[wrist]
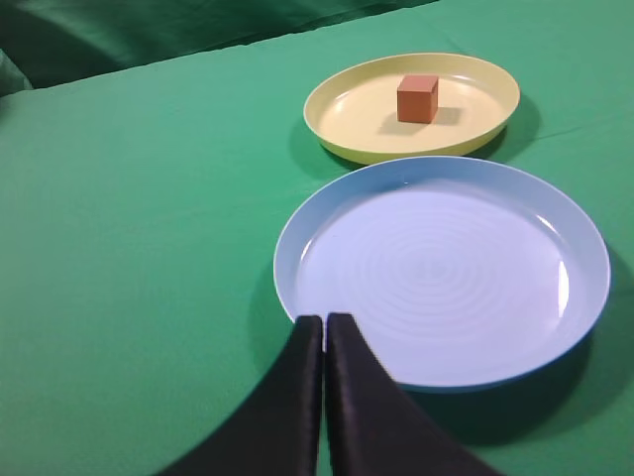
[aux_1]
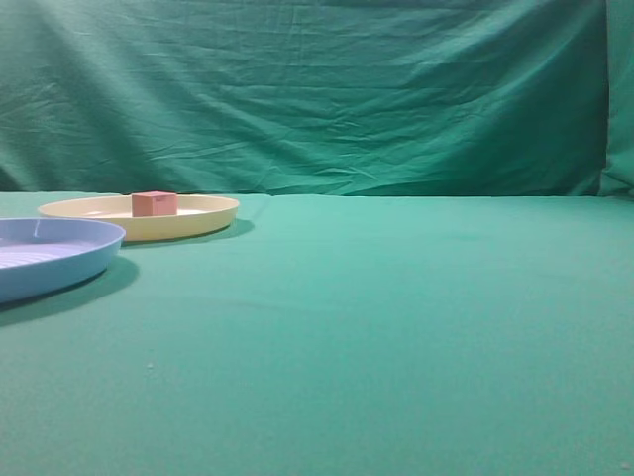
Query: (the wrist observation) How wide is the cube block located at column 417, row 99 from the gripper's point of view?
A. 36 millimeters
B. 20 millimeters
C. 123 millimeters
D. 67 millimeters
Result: A
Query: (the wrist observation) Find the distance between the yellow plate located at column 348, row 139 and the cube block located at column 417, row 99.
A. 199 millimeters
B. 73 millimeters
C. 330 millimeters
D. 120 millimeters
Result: B
